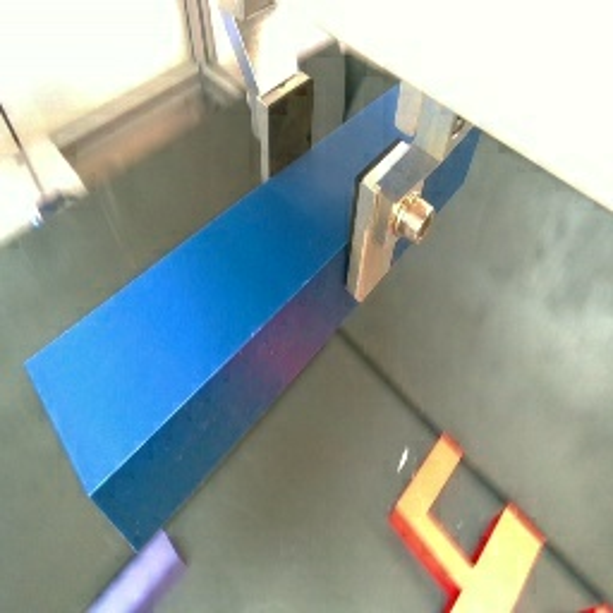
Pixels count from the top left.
From the lens, pixel (137, 252) is about 306 millimeters away.
From where the picture was taken, pixel (396, 468) is about 351 millimeters away.
distance from pixel (396, 468) to pixel (27, 46) is roughly 680 millimeters
From the viewpoint of this photo, pixel (27, 46) is 561 millimeters away.
Measured from the camera, pixel (154, 34) is 686 millimeters away.
